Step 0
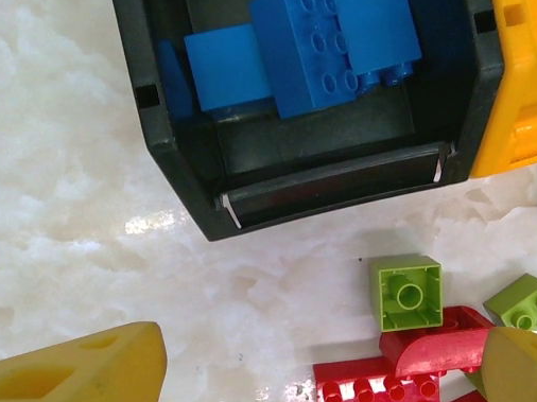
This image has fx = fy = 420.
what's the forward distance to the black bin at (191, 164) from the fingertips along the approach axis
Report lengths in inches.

~2.5 in

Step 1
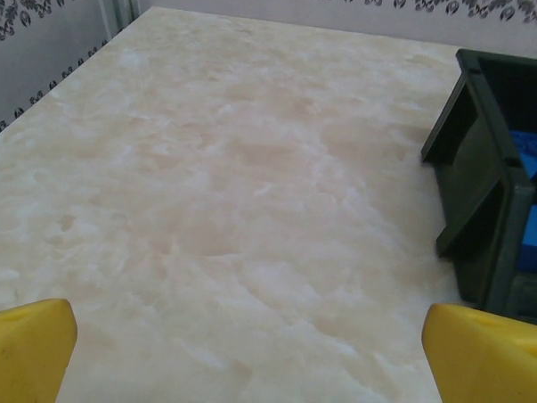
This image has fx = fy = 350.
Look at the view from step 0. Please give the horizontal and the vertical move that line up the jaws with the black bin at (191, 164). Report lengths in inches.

Left 1.8 in, then up 0.7 in

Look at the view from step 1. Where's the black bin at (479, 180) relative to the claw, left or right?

Right

